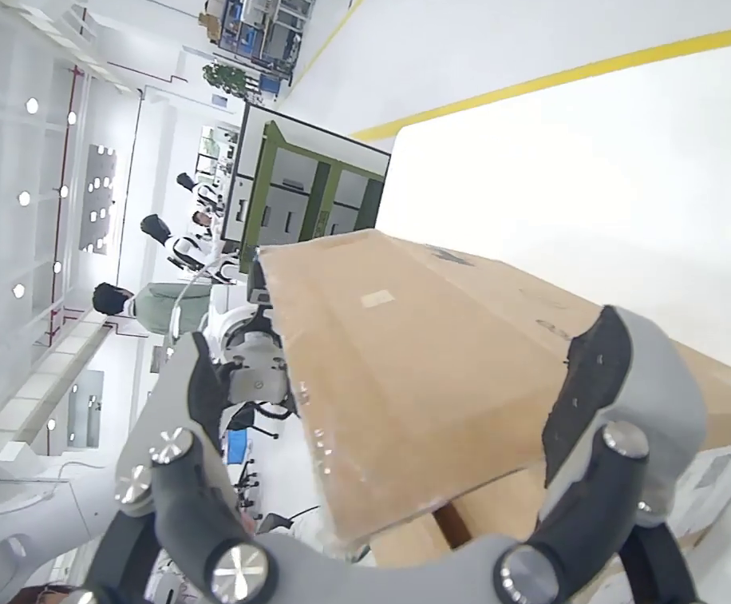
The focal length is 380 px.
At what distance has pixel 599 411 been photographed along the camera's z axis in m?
0.07

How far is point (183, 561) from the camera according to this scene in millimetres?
62

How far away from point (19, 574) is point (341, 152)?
1881 millimetres

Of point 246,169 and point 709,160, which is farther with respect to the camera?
point 246,169

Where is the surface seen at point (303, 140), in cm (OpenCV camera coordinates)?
(-31.3, -78.2, 188.6)

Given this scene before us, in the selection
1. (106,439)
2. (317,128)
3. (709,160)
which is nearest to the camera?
(709,160)

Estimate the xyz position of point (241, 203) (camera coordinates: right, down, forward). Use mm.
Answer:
(-670, -518, 2079)

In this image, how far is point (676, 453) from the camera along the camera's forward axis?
0.07 meters

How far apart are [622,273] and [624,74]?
0.18m

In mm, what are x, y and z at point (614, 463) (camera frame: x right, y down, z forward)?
(45, 29, 63)

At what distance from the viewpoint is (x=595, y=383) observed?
0.264 feet

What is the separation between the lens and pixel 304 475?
9.513 feet

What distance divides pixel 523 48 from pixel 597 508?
182.2 centimetres

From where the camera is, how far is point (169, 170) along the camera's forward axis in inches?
246.89

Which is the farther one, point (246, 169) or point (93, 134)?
point (93, 134)

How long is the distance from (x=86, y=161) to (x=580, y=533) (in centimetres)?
778.0

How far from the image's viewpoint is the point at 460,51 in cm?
184.3

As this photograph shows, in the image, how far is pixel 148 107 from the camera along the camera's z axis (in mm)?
6104

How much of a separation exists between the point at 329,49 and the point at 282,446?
4.08 m

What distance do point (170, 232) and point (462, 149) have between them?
11.351ft

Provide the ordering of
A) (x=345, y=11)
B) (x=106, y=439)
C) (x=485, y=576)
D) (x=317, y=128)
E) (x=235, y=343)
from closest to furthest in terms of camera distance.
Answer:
(x=485, y=576) → (x=235, y=343) → (x=317, y=128) → (x=345, y=11) → (x=106, y=439)

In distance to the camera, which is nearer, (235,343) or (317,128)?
(235,343)

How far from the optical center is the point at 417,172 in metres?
0.66
